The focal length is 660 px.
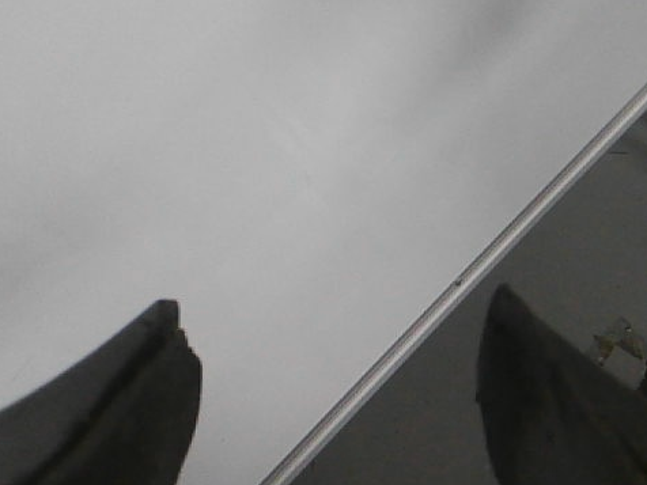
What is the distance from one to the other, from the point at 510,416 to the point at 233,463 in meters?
0.346

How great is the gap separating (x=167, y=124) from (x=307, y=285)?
0.131m

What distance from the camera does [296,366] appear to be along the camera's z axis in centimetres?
42.1

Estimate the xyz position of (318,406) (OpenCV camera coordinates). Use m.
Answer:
(-0.003, 0.106, 0.442)

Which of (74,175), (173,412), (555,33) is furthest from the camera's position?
(555,33)

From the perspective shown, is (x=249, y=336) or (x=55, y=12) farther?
(x=249, y=336)

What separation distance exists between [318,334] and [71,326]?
0.147m

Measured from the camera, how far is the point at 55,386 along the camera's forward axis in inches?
3.40

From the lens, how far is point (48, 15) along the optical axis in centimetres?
28.9

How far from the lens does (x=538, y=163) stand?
1.519ft

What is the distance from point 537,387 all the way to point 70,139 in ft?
0.886

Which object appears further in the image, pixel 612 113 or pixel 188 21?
pixel 612 113

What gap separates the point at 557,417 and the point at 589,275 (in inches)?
45.15

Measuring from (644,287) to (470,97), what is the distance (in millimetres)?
860

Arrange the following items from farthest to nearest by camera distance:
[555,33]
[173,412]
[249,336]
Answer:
[555,33], [249,336], [173,412]

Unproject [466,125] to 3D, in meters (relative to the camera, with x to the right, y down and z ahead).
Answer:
(0.092, -0.075, 0.419)

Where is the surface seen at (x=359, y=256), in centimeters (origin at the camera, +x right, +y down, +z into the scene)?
(2.2, 0.8, 41.5)

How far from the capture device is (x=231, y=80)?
1.110 ft

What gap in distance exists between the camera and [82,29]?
0.977ft

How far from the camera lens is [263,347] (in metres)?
0.404

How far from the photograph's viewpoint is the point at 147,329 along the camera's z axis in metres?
0.101

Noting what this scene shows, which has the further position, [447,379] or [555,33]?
[447,379]

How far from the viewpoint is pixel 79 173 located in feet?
1.046
